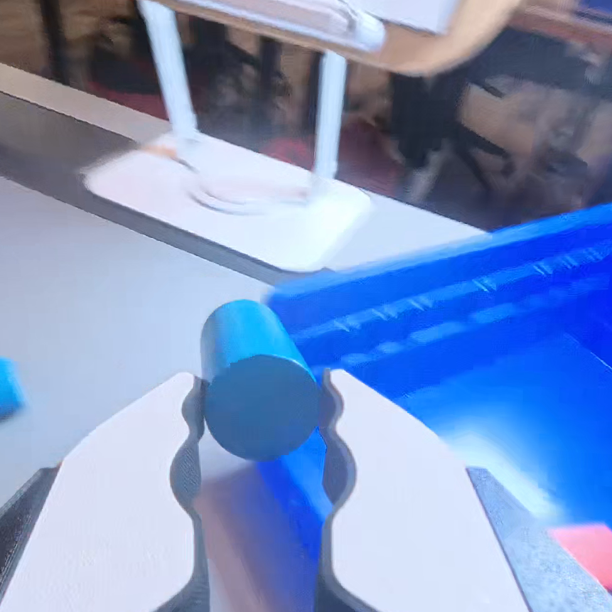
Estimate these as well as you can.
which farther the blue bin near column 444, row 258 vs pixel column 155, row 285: pixel column 155, row 285
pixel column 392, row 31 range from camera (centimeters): 34.5
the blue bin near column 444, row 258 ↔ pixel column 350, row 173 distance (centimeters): 180.3
